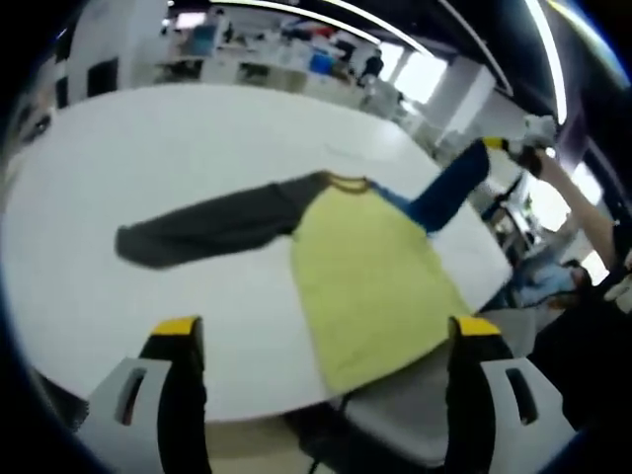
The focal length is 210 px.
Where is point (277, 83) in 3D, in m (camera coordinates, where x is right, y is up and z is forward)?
(-0.939, 3.030, 3.420)

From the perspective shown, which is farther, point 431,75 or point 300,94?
point 431,75

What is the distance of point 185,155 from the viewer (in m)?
0.37

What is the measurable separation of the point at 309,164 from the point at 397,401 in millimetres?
533

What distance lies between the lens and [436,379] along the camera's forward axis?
0.26 meters

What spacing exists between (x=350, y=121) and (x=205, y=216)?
83.3 centimetres

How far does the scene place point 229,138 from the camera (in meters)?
0.47

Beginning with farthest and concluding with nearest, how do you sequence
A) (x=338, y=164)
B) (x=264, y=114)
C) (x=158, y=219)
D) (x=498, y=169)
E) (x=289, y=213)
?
1. (x=498, y=169)
2. (x=264, y=114)
3. (x=338, y=164)
4. (x=289, y=213)
5. (x=158, y=219)

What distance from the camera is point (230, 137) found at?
47.3cm

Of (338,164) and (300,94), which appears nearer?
(338,164)

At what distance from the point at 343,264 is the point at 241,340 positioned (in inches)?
8.02

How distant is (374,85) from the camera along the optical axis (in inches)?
85.11

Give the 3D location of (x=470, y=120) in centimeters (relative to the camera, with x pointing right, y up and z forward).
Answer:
(321.2, 244.7, 329.1)

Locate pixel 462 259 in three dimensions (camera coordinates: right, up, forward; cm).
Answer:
(40.6, -7.8, 51.6)

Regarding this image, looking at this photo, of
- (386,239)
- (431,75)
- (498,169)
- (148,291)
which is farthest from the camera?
(431,75)

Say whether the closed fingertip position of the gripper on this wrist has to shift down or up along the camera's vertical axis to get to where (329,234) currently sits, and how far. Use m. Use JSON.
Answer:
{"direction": "up", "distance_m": 0.047}

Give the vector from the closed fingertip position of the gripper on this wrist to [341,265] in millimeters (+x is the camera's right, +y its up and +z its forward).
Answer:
(31, -4, 225)

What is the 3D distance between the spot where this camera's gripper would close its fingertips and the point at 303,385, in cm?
16.3

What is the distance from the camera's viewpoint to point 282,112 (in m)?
0.70

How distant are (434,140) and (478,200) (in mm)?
2052

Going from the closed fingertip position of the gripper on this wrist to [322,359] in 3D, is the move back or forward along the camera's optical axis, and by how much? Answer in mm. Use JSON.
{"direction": "forward", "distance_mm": 114}

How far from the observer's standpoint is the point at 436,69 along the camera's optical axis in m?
3.35

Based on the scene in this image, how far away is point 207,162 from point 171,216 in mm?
167

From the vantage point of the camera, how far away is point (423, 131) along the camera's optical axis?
3227 millimetres

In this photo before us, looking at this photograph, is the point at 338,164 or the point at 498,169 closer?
the point at 338,164

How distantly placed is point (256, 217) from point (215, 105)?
561 millimetres

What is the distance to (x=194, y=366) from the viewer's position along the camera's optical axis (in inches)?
2.52
